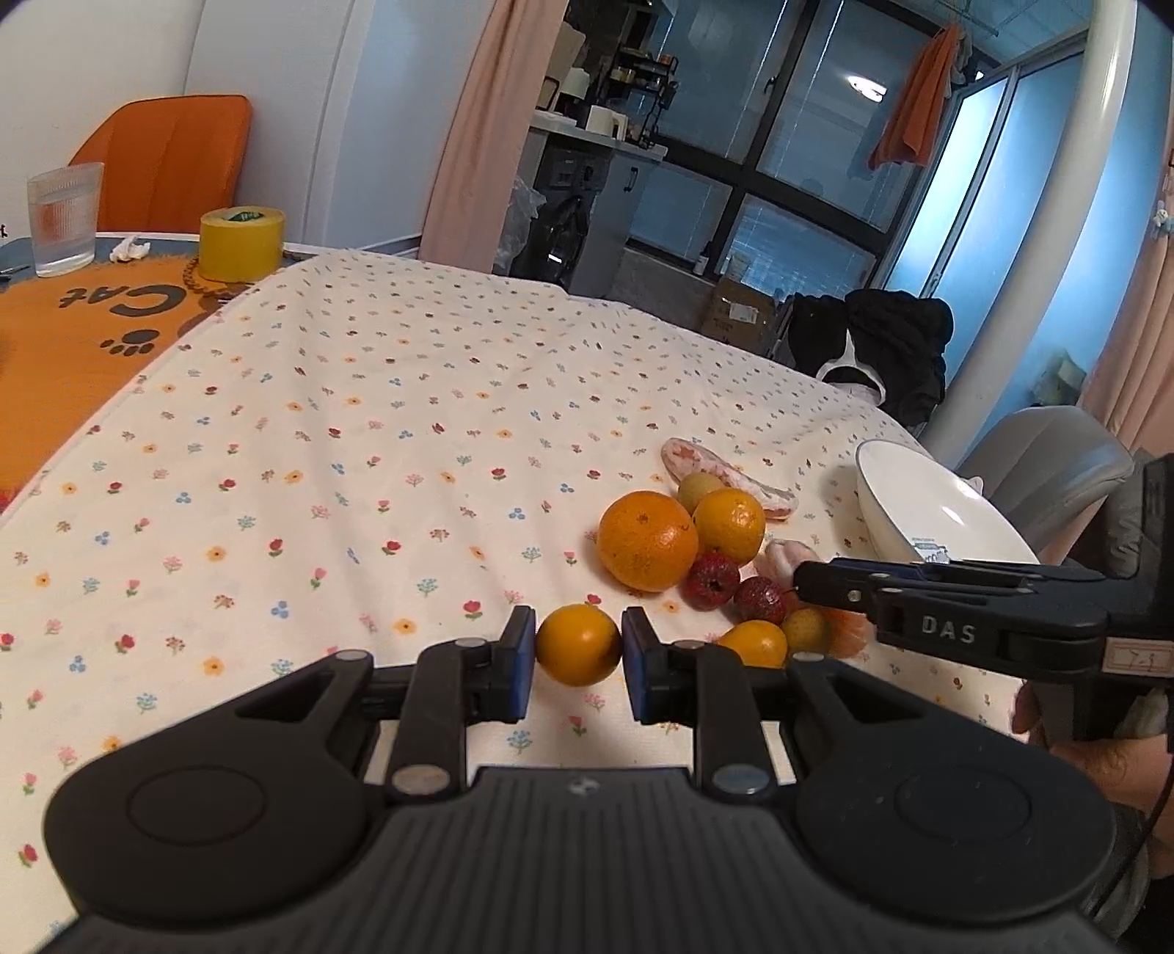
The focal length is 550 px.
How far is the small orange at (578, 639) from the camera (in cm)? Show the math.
Physical size ≈ 2.2 cm
Edge pixels: (578, 604), (578, 687)
Apparent size = 687 - 604 = 83 px
Depth = focal length * physical size / apparent size = 550 * 2.2 / 83 = 14.6 cm
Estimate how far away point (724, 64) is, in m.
2.095
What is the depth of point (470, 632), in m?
0.188
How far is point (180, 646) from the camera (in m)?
0.142
